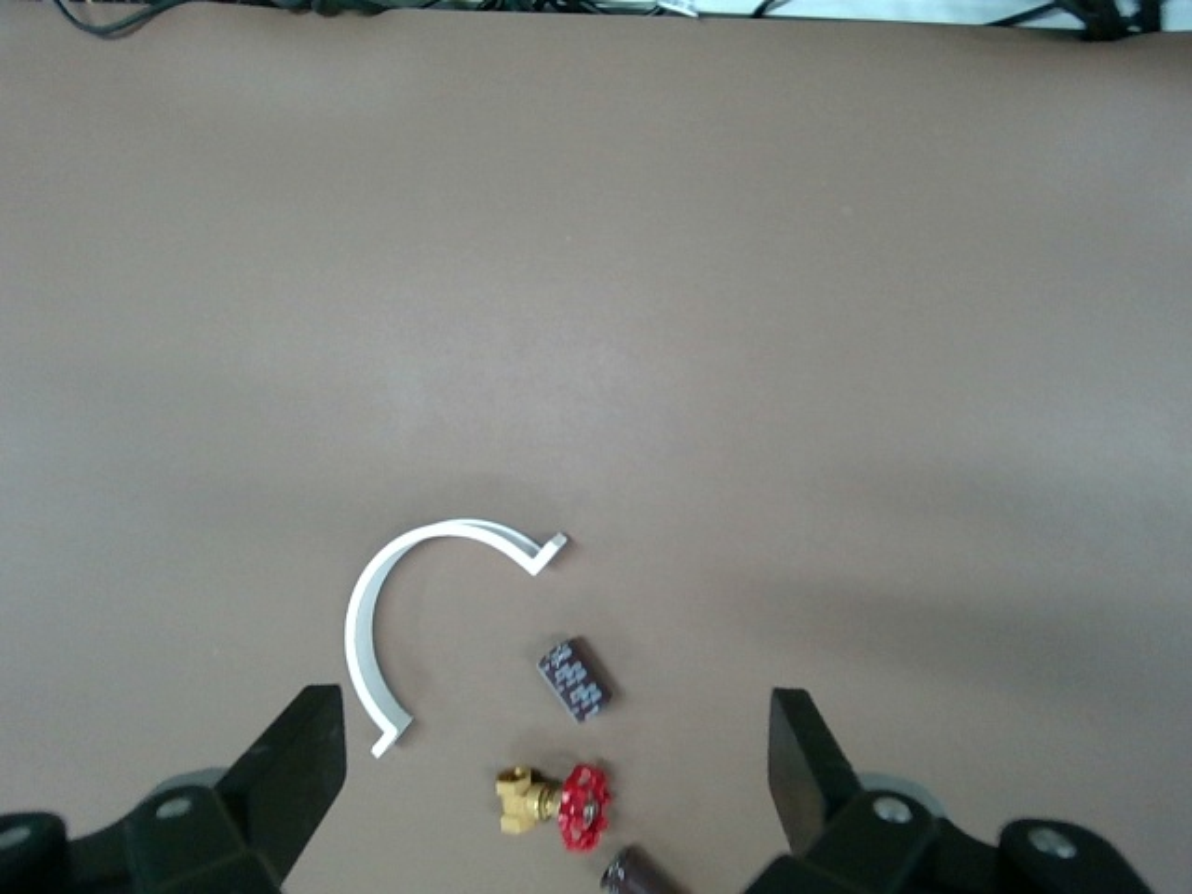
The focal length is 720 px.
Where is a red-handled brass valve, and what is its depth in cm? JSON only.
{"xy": [578, 801], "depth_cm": 44.4}
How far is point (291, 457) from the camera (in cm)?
52.2
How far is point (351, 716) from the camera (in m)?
0.520
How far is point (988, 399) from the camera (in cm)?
43.0
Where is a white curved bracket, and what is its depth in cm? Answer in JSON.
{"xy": [494, 535], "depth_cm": 46.9}
